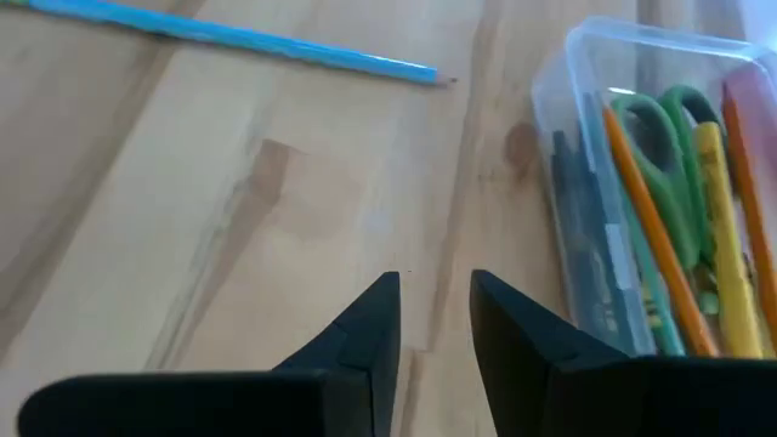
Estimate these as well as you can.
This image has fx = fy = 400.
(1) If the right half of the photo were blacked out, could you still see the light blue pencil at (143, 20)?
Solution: yes
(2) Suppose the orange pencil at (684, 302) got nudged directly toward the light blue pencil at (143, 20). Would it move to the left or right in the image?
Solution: left
